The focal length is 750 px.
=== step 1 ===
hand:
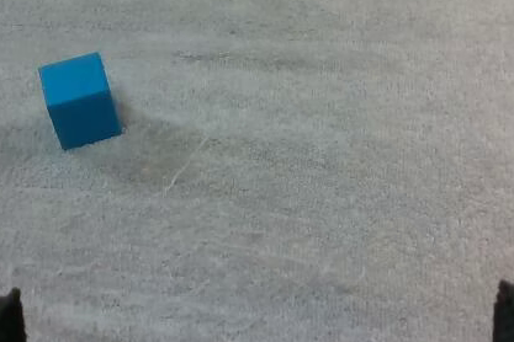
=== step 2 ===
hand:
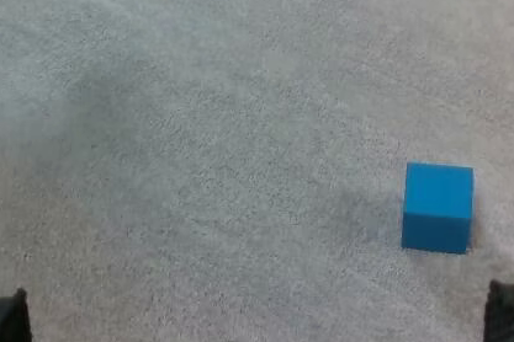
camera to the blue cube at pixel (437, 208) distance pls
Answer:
45.8cm
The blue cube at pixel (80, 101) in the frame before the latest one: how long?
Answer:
5.6cm
